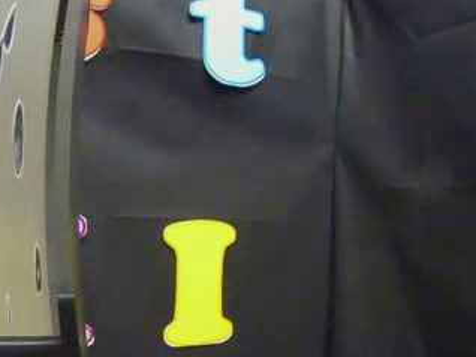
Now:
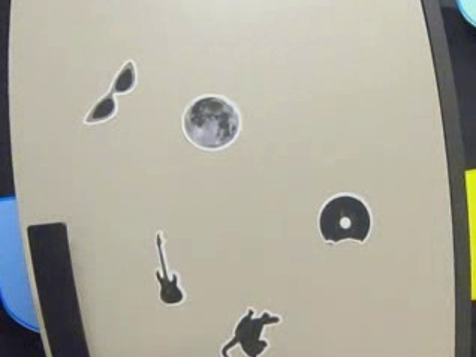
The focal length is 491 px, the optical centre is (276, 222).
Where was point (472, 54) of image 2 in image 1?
[209, 107]
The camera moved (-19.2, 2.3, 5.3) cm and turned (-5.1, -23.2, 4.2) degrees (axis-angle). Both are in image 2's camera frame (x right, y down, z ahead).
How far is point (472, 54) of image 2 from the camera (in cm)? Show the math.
Same point in image 1: (209, 107)
Lens distortion: too large to triangulate
Depth ≈ 99.8 cm
